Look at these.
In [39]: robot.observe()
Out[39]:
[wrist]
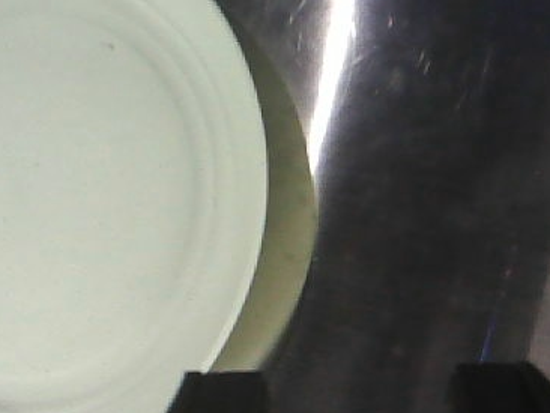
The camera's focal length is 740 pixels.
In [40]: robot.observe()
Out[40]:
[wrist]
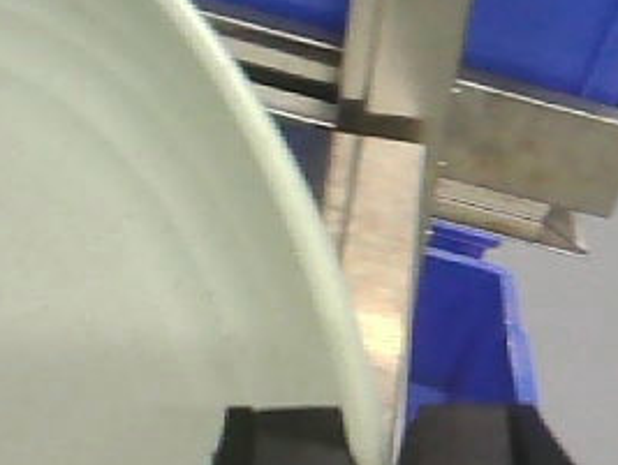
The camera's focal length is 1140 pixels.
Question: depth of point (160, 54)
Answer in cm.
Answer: 14.0cm.

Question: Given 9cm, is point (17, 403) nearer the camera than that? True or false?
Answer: False.

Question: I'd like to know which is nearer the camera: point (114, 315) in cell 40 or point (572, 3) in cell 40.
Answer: Point (114, 315) in cell 40.

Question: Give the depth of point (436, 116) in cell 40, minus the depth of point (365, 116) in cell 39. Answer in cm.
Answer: 36.8cm.

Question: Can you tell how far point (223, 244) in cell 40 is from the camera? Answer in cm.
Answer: 14.1cm.

